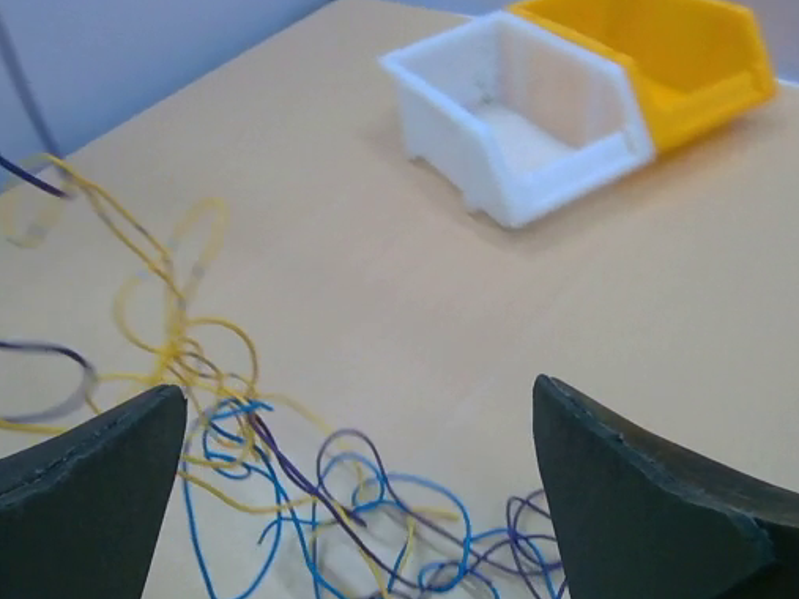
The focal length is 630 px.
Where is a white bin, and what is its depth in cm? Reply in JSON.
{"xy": [527, 120], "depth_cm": 53.4}
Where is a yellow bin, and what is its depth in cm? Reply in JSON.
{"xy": [692, 51], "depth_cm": 50.0}
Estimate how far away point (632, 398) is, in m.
0.34
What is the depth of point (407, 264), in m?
0.44
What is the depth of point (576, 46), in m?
0.45
